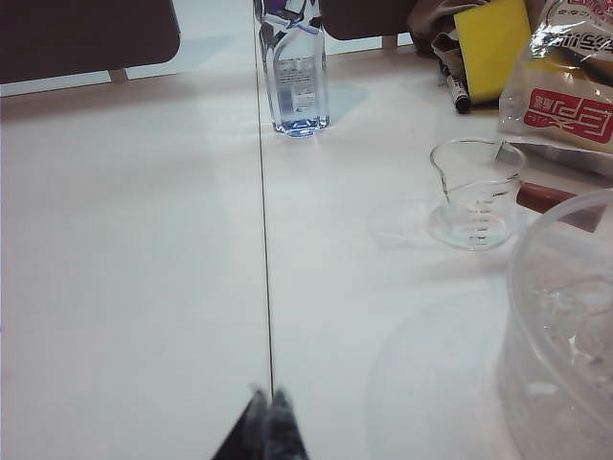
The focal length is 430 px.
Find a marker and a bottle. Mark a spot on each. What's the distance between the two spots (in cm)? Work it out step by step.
Marker: at (458, 93), depth ≈ 46.9 cm
Bottle: at (290, 29), depth ≈ 39.2 cm
Difference in the image plane ≈ 17.9 cm
Depth difference = 46.9 - 39.2 = 7.7 cm
Total distance = √(difference in the image plane² + depth difference²) = √(17.9² + 7.7²) = 19.5 cm
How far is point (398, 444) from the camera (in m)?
0.20
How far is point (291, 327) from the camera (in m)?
0.26
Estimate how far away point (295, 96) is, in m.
0.43
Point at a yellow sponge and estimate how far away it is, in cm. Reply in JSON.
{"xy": [492, 29], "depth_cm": 45.0}
